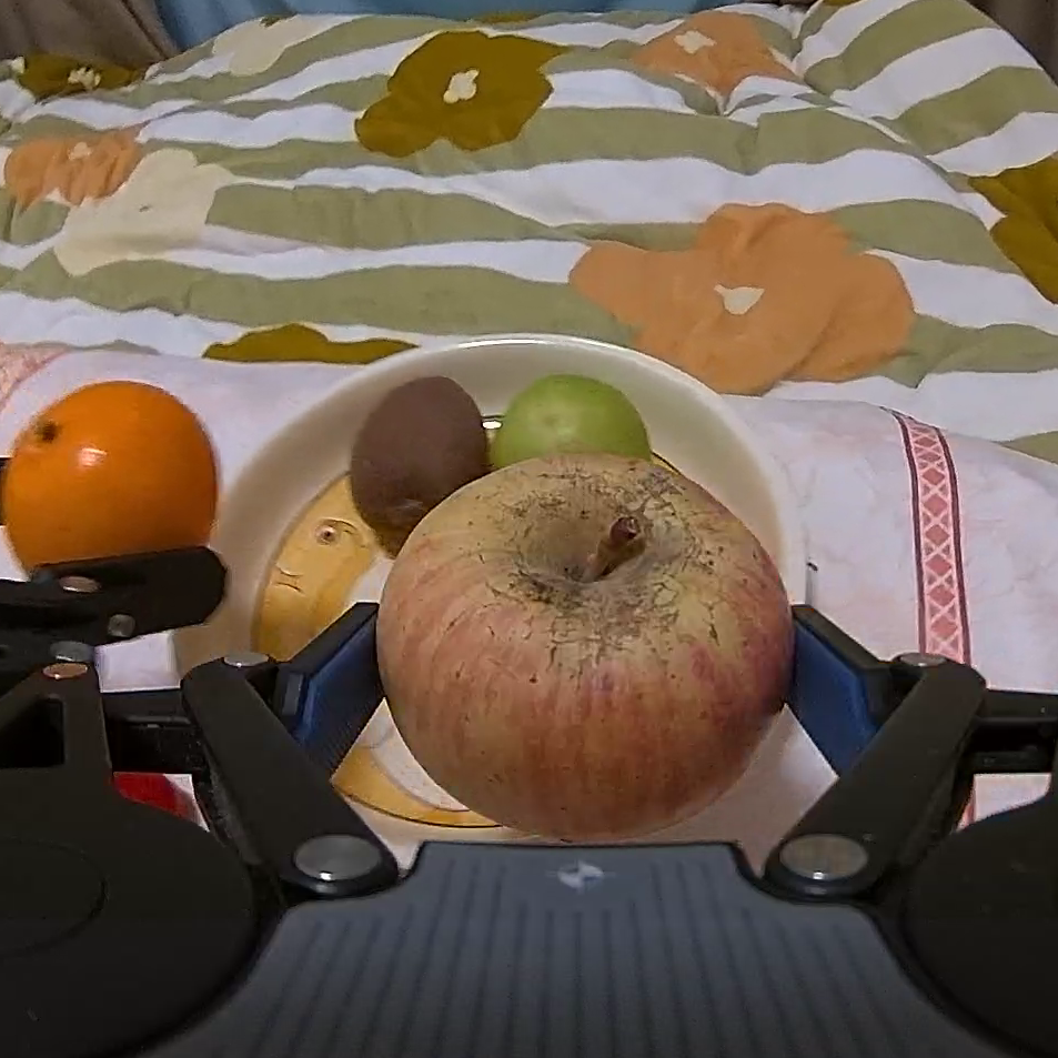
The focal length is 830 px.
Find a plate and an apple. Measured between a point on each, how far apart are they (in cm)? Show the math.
Plate: pixel (290, 536), depth ≈ 28.7 cm
Apple: pixel (586, 632), depth ≈ 10.6 cm
Difference in the image plane ≈ 10.7 cm
Depth difference = 28.7 − 10.6 = 18.1 cm
Distance = √(difference in the image plane² + depth difference²) = √(10.7² + 18.1²) = 21.0 cm
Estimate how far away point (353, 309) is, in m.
0.70
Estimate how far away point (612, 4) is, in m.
1.33
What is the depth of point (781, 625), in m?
0.12
